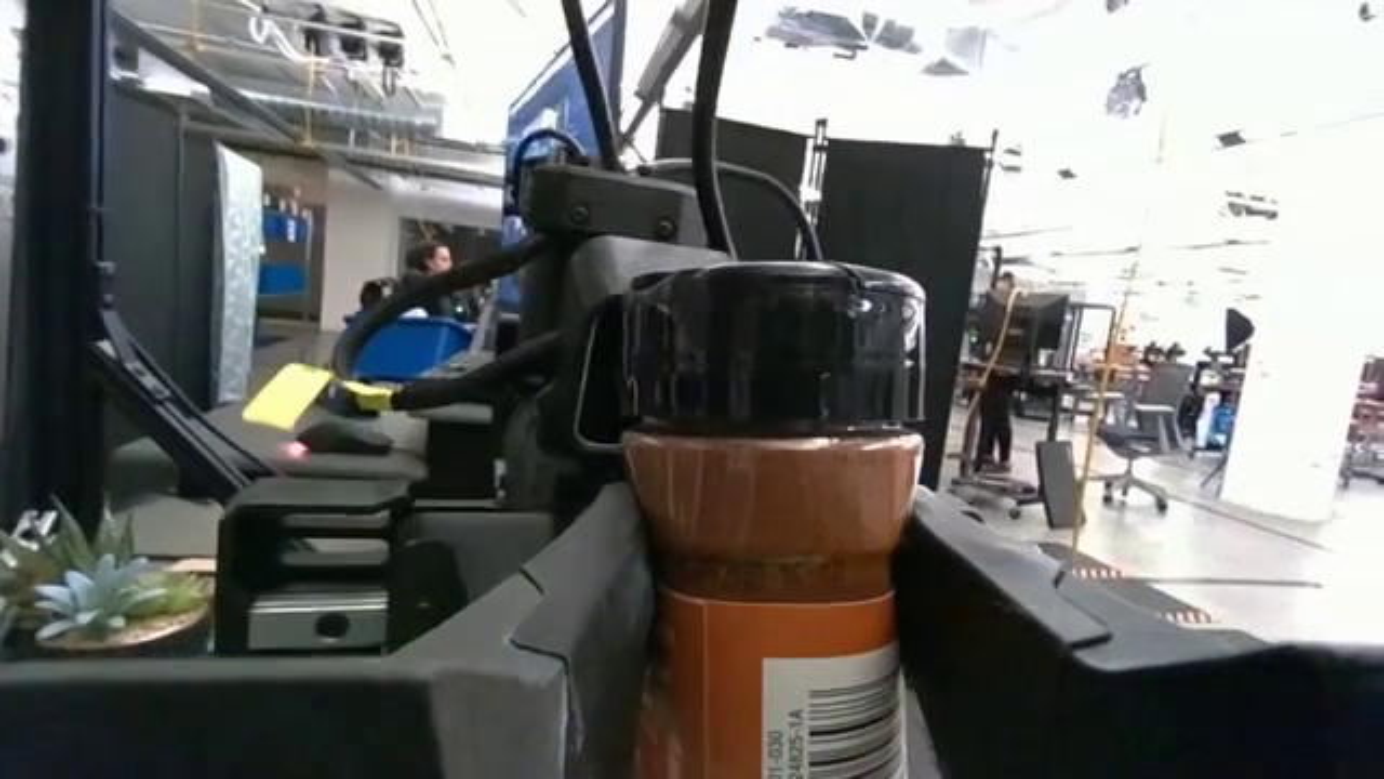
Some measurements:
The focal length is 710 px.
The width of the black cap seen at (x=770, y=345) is 2.1 centimeters.
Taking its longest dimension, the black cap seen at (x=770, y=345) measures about 4.0 centimeters.
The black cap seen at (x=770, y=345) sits 8.6 centimeters from the camera.
